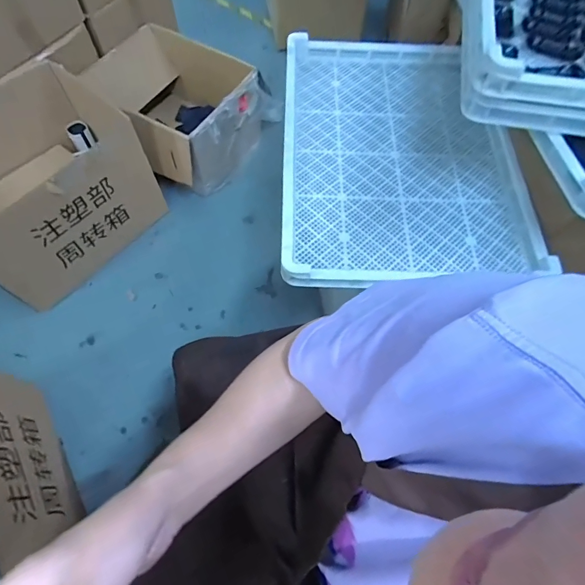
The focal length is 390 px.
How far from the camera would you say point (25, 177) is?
49.91 inches

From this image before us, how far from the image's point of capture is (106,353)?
117.1 centimetres

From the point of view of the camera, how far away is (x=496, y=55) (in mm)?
649

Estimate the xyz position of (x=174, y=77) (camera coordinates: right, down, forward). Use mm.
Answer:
(-438, -799, 1434)

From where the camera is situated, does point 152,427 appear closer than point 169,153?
Yes

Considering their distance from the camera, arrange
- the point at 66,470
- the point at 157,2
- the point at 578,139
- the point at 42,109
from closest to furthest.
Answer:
the point at 578,139 → the point at 66,470 → the point at 42,109 → the point at 157,2

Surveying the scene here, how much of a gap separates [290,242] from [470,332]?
675 millimetres

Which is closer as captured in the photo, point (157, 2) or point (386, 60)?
point (386, 60)

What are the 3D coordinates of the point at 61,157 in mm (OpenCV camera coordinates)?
(-781, -459, 1306)

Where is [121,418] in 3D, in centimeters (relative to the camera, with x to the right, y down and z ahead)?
(-48.4, 35.8, 109.5)

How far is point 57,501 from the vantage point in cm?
91.2

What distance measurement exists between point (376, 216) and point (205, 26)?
1.60 meters

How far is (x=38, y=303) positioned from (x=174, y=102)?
88.7cm

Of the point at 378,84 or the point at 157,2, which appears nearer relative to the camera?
the point at 378,84

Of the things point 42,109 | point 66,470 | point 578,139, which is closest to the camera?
point 578,139

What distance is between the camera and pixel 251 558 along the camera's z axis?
496mm

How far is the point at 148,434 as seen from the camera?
1.10 m

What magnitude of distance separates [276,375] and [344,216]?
63.5 cm

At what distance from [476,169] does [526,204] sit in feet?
0.52

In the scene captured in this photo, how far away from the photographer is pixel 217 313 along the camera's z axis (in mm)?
1238

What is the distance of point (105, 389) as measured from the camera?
3.640 ft

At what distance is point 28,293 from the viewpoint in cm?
109.6

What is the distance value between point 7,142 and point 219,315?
83.6 centimetres
